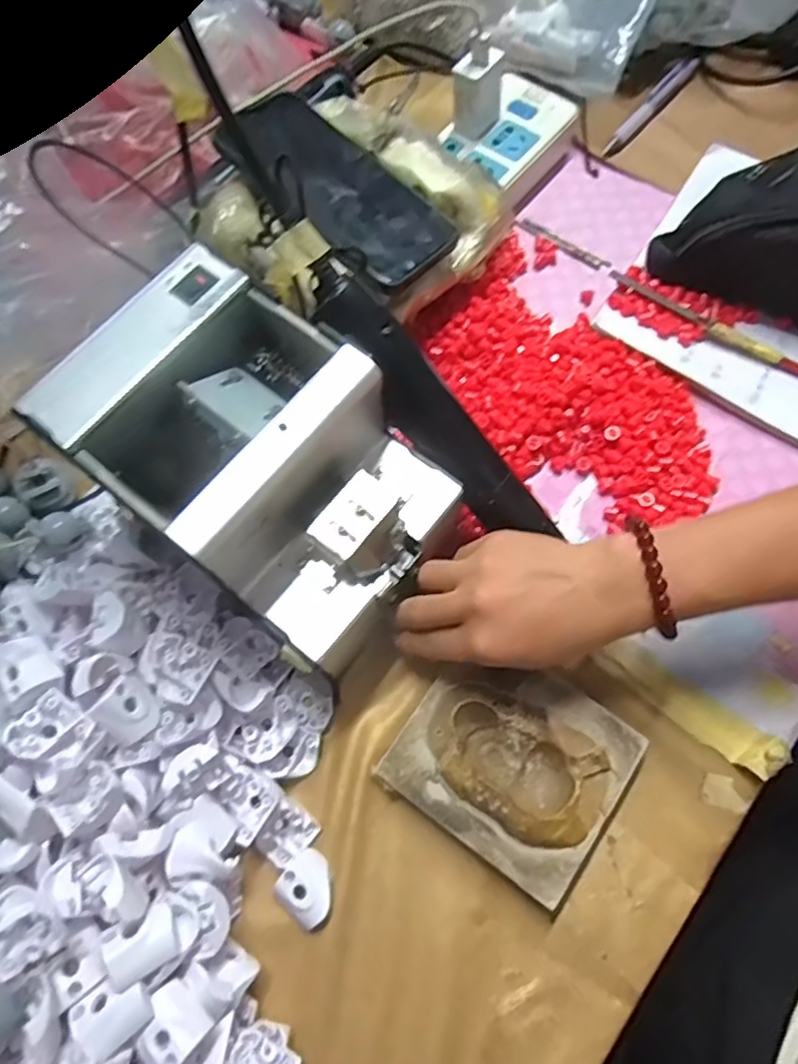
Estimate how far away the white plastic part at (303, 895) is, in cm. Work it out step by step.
Edge pixels: (308, 848), (308, 932)
True span across the line of sight ≈ 4.5 cm
Span in the image = 932 - 848 = 84 px
Focal length ≈ 630 px
Depth = focal length · true span / span in the image = 630 · 4.5 / 84 = 33.8 cm
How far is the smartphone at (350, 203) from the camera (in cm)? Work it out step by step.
Edge pixels: (239, 114), (435, 265)
True span across the line of sight ≈ 16.4 cm
Span in the image = √((435 - 239)² + (265 - 114)²) = 247 px
Depth = focal length · true span / span in the image = 630 · 16.4 / 247 = 41.8 cm
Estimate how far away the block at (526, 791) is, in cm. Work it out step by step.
Edge pixels: (420, 701), (606, 831)
True span across the line of sight ≈ 12.8 cm
Span in the image = √((606 - 420)² + (831 - 701)²) = 227 px
Depth = focal length · true span / span in the image = 630 · 12.8 / 227 = 35.5 cm
